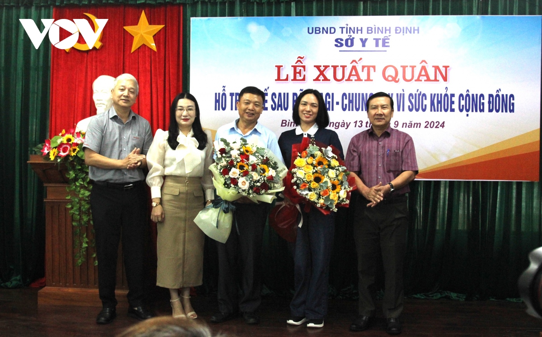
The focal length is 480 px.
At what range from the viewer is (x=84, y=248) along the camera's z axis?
135 inches

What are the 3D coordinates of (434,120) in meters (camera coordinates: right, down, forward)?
(1.24, -0.37, 3.61)

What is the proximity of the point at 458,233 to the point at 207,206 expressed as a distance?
204 cm

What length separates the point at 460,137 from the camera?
3.60 meters

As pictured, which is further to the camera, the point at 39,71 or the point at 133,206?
the point at 39,71

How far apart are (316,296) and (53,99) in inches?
104

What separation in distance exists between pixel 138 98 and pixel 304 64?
1368mm

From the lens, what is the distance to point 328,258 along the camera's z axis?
3.06m

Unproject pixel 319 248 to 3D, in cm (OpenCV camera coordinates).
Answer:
(31, 51, 303)

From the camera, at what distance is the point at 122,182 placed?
311cm

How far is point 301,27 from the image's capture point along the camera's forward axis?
3676mm

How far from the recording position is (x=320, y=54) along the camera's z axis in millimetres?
3670

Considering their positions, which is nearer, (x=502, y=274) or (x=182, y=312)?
(x=182, y=312)

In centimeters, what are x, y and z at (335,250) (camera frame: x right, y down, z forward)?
(52, 65, 381)

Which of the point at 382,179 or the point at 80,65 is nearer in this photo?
the point at 382,179

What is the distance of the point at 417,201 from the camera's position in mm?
3779

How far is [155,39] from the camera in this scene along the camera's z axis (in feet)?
12.7

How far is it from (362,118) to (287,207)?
1.03 meters

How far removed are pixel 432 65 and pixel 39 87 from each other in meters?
3.19

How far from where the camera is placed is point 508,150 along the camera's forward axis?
3.58 metres

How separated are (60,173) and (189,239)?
1.12 m
